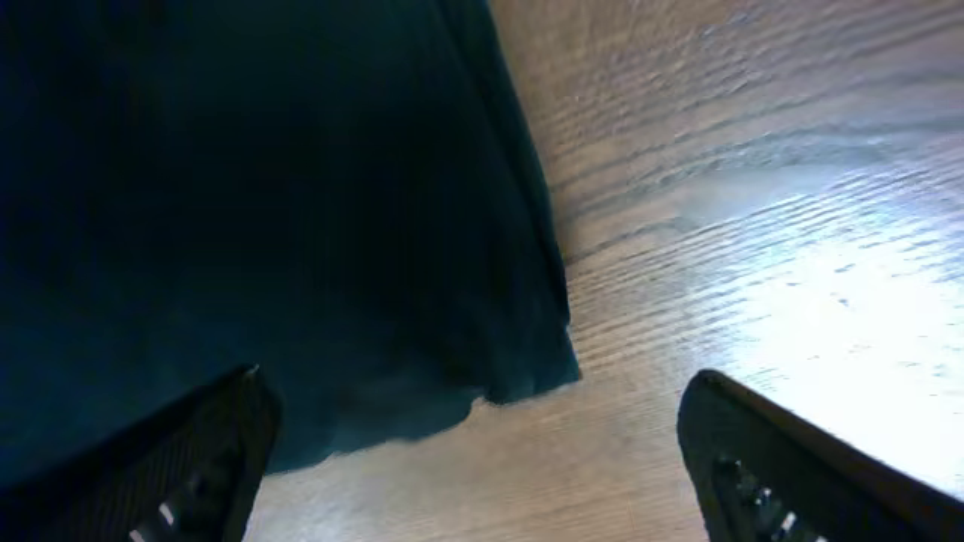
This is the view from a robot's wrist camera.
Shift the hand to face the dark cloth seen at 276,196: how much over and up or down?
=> 5.3 centimeters left and 3.5 centimeters up to line up with the dark cloth seen at 276,196.
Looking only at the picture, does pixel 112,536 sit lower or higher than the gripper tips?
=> In the picture, pixel 112,536 appears lower than the gripper tips.
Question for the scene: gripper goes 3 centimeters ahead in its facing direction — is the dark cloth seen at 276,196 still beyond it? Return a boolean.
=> True
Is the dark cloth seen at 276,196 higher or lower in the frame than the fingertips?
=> The dark cloth seen at 276,196 is higher in the frame.
